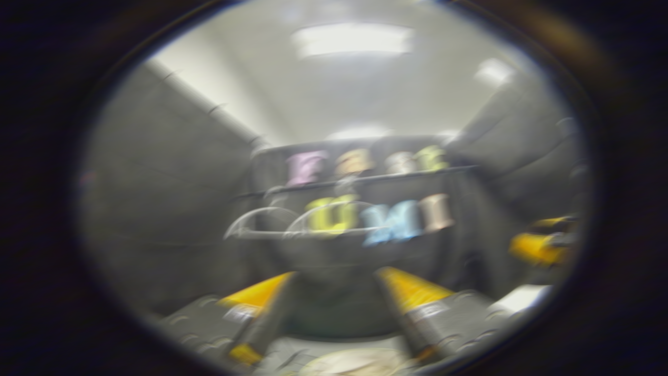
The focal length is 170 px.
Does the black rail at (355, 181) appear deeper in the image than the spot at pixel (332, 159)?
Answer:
Nope
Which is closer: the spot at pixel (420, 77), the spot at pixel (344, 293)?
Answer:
The spot at pixel (344, 293)
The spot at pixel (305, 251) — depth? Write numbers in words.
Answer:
One thousand eighty-eight millimetres
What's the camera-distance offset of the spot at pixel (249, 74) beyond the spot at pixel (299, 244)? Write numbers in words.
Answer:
Three hundred twenty-two millimetres
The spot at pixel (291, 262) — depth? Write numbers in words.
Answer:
One thousand fifty-six millimetres
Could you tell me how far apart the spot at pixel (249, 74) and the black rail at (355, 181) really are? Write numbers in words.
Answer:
Two thousand one hundred ninety-six millimetres
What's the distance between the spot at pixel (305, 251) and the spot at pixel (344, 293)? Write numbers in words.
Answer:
Four hundred fifty-two millimetres
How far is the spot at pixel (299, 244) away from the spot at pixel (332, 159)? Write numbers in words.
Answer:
Eight hundred seventeen millimetres
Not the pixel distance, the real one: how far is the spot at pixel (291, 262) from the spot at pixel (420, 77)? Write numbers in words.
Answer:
Two thousand seven hundred thirty-six millimetres
